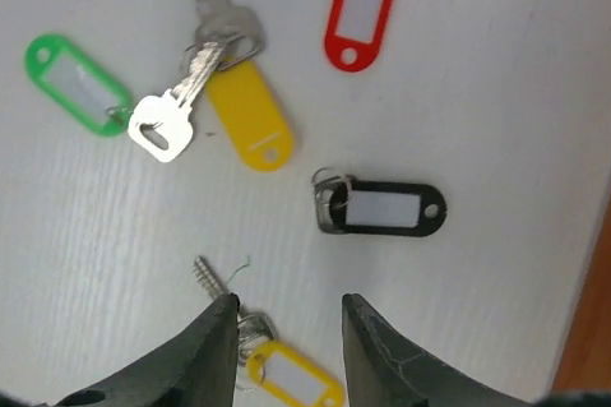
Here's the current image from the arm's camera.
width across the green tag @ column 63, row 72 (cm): 2
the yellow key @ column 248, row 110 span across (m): 0.02
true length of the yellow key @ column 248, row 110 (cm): 4
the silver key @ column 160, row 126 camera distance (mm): 200
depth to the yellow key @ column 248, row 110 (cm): 19
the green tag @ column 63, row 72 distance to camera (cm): 20
